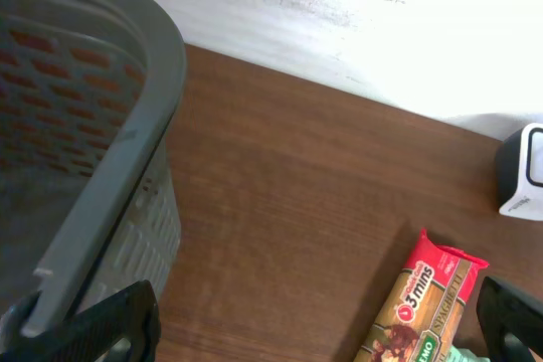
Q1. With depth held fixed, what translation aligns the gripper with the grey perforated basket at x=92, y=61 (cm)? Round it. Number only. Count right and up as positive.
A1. -16, +5

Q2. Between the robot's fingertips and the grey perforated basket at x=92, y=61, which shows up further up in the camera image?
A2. the grey perforated basket at x=92, y=61

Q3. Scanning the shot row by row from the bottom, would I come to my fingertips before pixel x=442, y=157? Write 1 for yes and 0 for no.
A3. 1

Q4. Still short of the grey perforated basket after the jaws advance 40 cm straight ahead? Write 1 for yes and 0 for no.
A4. 0

